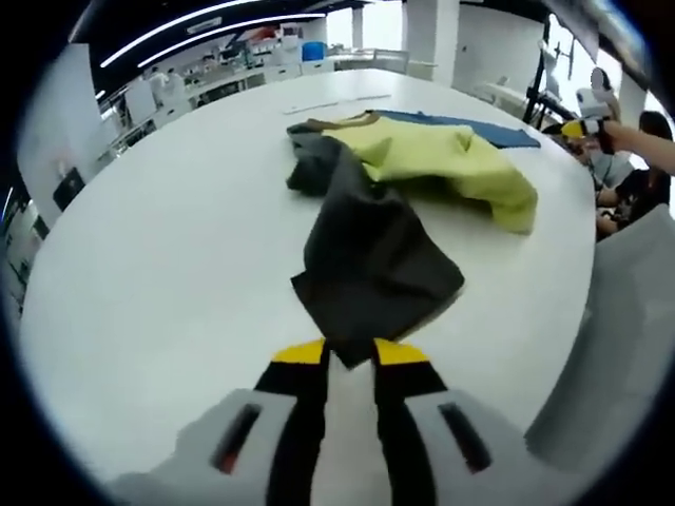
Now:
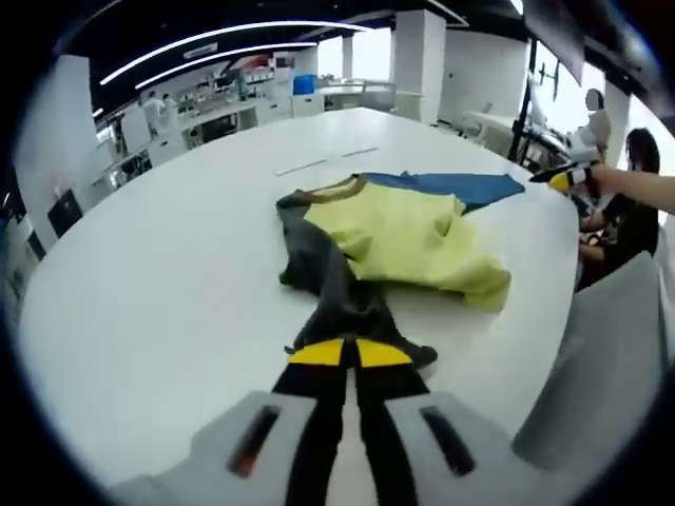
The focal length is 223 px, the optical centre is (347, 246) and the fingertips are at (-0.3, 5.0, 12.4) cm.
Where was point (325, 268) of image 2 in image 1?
[339, 165]
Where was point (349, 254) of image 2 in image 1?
[365, 160]
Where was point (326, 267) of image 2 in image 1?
[340, 164]
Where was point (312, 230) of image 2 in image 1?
[325, 141]
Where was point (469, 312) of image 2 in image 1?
[497, 230]
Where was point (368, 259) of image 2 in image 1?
[386, 162]
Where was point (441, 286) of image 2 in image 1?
[466, 191]
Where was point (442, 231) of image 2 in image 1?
[463, 143]
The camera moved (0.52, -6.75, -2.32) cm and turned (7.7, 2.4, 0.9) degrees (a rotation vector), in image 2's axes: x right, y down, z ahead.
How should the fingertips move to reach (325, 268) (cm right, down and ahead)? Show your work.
Same point in image 1: (339, 165)
Lens distortion: small
Without the rotation = (339, 165) rotated by (-7.7, -2.4, -0.9) degrees = (329, 198)
Shift in y = 198 − 268 = -70 px
Pixels from centre = 198 − 246 = -48 px
Depth = (focal length × move down − pixels from centre × move ahead) ÷ shift = (223 × (-6.75) − (-48) × (-2.32)) ÷ (-70) = (-1505.25 − 111.36) ÷ (-70) = -1616.61 ÷ (-70) = 23.1 cm
Right of the camera = (x − centre x) × depth ÷ focal length = (325 − 347) × 23.1 ÷ 223 = -2.3 cm
Down from the camera = (y − centre y) × depth ÷ focal length = (268 − 246) × 23.1 ÷ 223 = 2.3 cm
From the fingertips = (right, down, depth) − fingertips = (-2.3, 2.3, 23.1) − (-0.3, 5.0, 12.4) = (-2.0, -2.7, 10.7) cm
Between the fingers? no
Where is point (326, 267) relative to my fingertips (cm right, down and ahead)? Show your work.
Same point in image 1: (340, 164)
Lens distortion: small
Without the rotation = (340, 164) rotated by (-7.7, -2.4, -0.9) degrees = (330, 197)
Shift in y = 197 − 267 = -70 px
Pixels from centre = 197 − 246 = -49 px
Depth = (focal length × move down − pixels from centre × move ahead) ÷ shift = (223 × (-6.75) − (-49) × (-2.32)) ÷ (-70) = (-1505.25 − 113.68) ÷ (-70) = -1618.93 ÷ (-70) = 23.1 cm
Right of the camera = (x − centre x) × depth ÷ focal length = (326 − 347) × 23.1 ÷ 223 = -2.2 cm
Down from the camera = (y − centre y) × depth ÷ focal length = (267 − 246) × 23.1 ÷ 223 = 2.2 cm
From the fingertips = (right, down, depth) − fingertips = (-2.2, 2.2, 23.1) − (-0.3, 5.0, 12.4) = (-1.9, -2.8, 10.7) cm
Between the fingers? no
